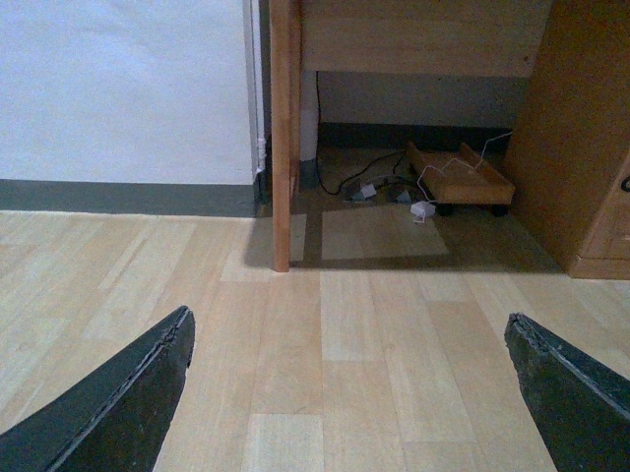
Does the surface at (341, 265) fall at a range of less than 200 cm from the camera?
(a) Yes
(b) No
(a)
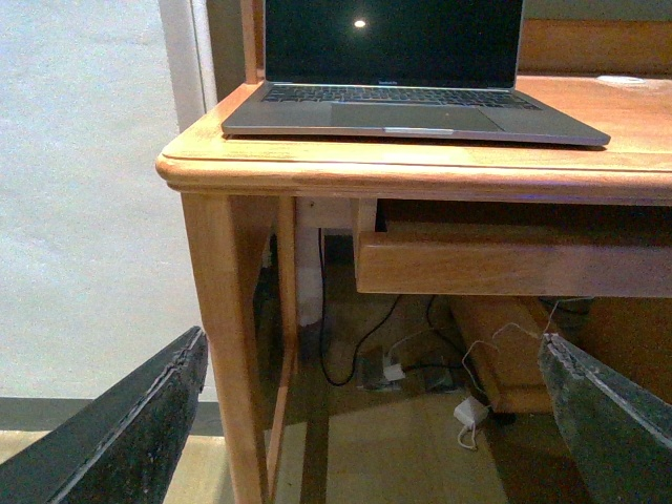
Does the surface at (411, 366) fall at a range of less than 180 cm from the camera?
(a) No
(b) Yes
(b)
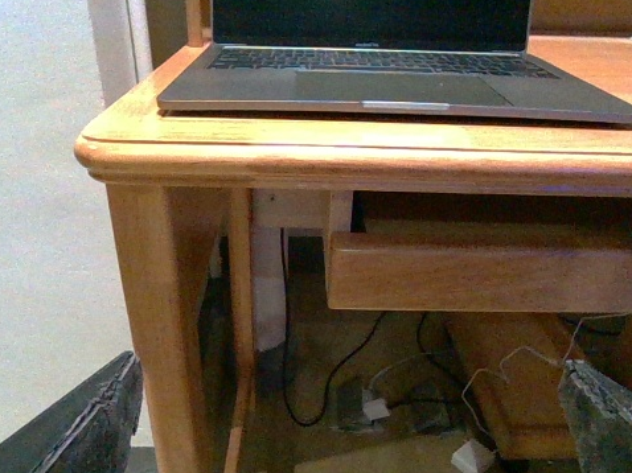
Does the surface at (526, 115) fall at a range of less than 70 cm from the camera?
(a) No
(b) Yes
(b)
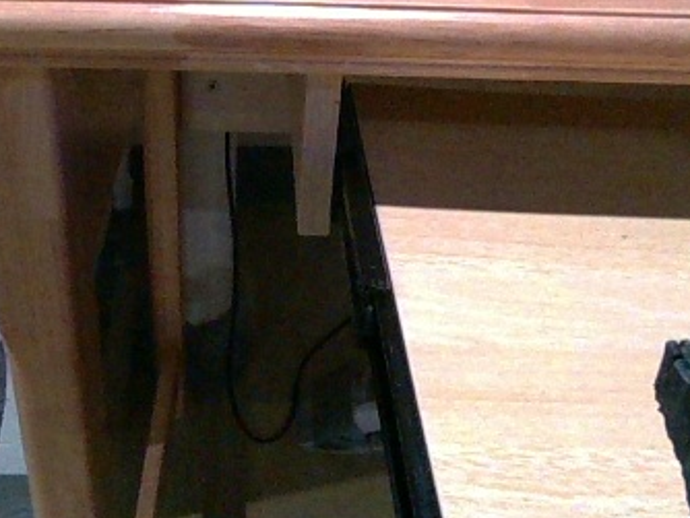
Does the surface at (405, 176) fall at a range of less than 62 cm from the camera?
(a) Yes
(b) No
(a)
